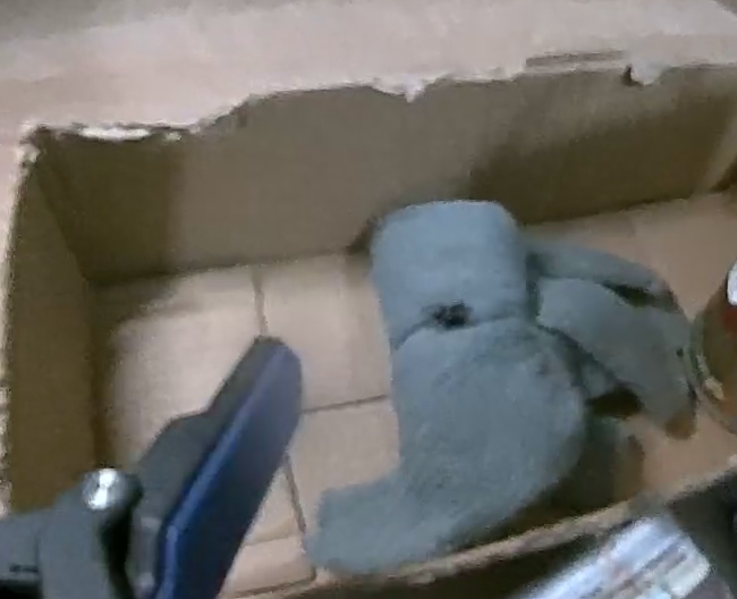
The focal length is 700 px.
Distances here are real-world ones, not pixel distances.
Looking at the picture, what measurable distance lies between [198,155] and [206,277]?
0.159 ft

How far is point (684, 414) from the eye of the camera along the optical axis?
0.662 ft

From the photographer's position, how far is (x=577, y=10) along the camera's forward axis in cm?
33.6

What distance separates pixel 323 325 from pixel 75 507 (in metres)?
0.143

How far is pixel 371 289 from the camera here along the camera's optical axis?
0.227 m

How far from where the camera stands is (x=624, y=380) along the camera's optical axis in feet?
0.628

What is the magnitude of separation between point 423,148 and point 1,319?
0.424ft

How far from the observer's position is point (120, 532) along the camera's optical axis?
79 mm

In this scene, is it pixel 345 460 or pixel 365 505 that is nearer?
pixel 365 505

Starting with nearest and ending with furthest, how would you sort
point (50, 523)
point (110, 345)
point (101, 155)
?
point (50, 523) < point (101, 155) < point (110, 345)

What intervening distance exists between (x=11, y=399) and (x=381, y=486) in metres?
0.093

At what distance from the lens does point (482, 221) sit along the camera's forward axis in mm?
198

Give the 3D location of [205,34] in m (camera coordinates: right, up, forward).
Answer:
(-0.082, 0.121, 0.309)

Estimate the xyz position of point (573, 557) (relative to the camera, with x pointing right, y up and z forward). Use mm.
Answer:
(42, -59, 144)

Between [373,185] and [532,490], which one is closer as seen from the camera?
[532,490]

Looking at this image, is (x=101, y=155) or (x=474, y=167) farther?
(x=474, y=167)

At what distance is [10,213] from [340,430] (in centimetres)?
10.8

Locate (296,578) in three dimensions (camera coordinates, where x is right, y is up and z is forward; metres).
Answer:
(-0.022, -0.075, 0.178)

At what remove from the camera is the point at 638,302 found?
8.42 inches

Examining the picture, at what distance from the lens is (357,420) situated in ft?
0.669

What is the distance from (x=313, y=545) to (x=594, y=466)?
0.080 meters

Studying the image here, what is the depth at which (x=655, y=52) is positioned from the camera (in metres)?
0.316

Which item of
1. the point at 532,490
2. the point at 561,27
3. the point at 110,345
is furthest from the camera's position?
the point at 561,27
